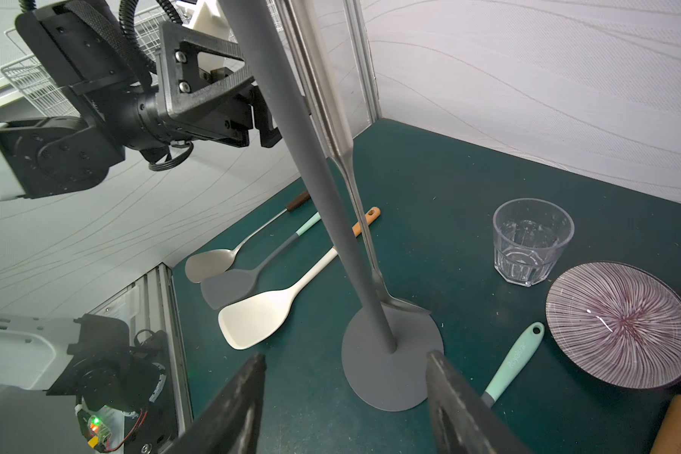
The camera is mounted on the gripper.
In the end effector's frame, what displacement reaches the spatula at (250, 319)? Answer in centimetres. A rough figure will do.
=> 16 to the left; 24 down; 25 forward
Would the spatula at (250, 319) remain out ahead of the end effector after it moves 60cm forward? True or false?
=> false
